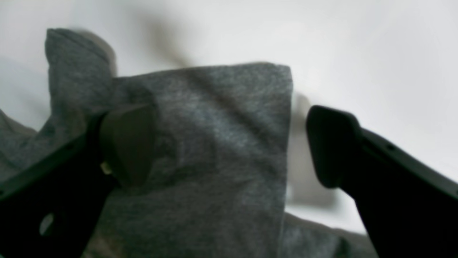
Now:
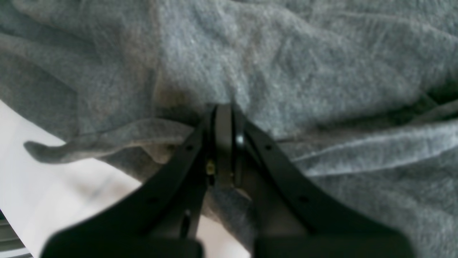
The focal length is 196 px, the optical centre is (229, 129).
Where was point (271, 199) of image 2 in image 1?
on the gripper
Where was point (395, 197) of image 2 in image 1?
out of view
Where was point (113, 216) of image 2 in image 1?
on the gripper
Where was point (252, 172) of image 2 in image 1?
on the gripper
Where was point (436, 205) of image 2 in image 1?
out of view
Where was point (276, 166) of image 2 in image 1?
on the gripper
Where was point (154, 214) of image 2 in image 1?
on the gripper
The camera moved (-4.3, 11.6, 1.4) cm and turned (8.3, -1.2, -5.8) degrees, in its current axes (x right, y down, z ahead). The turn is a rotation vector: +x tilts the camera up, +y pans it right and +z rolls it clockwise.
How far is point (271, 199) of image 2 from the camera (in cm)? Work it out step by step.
Same point in image 1: it moves with the camera, so can't triangulate
Depth by eye ≈ 7.1 cm
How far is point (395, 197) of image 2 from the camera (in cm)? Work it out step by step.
Same point in image 1: out of view, so can't triangulate
Depth by eye ≈ 10.3 cm
